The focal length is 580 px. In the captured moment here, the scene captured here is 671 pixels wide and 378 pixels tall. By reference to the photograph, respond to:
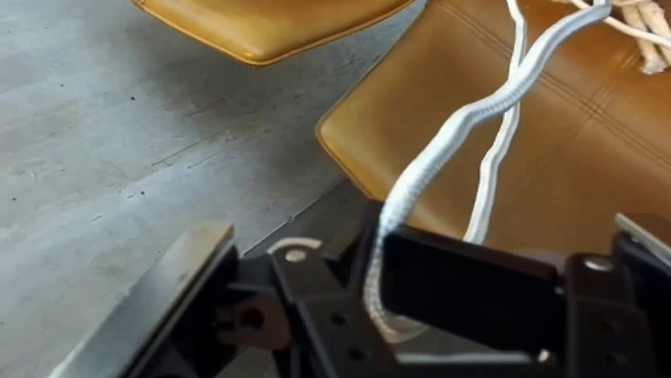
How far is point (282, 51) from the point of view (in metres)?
0.555

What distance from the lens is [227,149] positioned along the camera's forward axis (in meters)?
0.750

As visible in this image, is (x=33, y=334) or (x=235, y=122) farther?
(x=235, y=122)

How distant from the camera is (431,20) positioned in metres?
0.673

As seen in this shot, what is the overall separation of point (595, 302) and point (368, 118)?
466mm

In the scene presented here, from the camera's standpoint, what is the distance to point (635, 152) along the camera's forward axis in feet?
2.082

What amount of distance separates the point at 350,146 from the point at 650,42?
0.328 meters

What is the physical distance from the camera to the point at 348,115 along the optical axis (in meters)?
0.559

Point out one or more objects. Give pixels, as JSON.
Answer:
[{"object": "cord", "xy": [499, 101]}]

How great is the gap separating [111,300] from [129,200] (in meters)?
0.125

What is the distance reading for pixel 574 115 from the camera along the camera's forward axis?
0.654 metres

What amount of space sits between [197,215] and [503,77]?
0.377 m

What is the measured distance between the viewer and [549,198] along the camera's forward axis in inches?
23.18

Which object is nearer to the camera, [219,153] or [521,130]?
[521,130]

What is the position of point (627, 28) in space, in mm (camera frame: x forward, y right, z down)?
(617, 292, -163)

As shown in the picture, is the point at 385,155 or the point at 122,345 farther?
the point at 385,155

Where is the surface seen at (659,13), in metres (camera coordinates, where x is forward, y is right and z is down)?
(0.602, 0.315, -0.173)

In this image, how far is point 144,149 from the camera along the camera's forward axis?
27.11 inches
